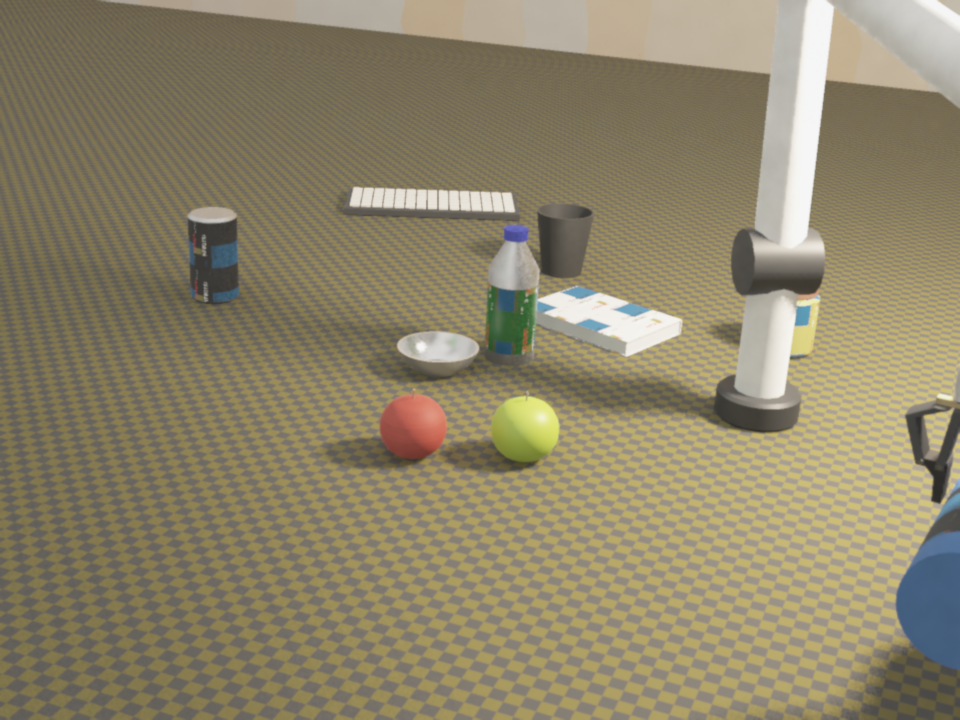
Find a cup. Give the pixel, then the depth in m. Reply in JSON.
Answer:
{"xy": [563, 238], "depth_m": 1.930}

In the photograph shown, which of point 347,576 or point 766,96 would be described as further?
point 766,96

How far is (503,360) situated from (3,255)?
82.0cm

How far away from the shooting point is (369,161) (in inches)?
101.42

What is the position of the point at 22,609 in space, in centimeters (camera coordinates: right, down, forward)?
(-38.6, 21.0, 109.5)

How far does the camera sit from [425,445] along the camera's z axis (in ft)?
4.452

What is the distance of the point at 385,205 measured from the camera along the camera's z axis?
2.227 metres

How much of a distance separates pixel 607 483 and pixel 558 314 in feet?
1.467

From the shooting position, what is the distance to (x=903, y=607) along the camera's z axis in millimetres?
915

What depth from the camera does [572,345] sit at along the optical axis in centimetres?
171.1

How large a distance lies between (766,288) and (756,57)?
97.94 inches

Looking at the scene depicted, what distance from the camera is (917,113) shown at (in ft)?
10.803

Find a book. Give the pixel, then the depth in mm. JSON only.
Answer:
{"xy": [605, 320], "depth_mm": 1745}

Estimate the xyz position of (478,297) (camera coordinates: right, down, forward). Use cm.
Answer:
(-0.2, -9.0, 186.7)

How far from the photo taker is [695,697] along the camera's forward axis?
1026 millimetres

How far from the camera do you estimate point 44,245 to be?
199.6cm

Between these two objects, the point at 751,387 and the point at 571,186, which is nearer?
the point at 751,387

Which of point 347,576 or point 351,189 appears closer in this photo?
point 347,576

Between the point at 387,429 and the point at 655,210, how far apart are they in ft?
3.663
